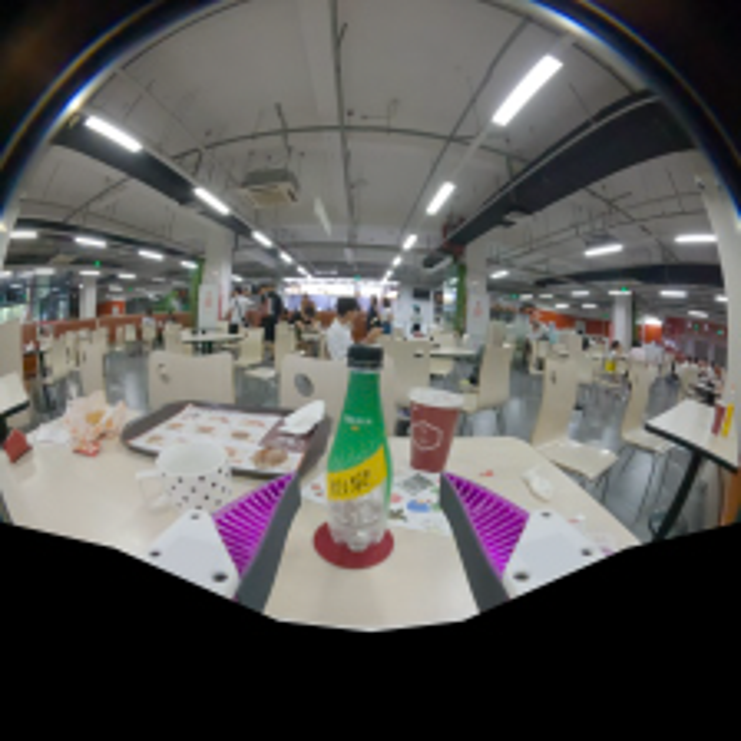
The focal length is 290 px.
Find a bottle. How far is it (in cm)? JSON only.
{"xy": [358, 468], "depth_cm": 20.9}
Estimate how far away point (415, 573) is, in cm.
23.8
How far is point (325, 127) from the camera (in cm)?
261.5
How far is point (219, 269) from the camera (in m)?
5.921
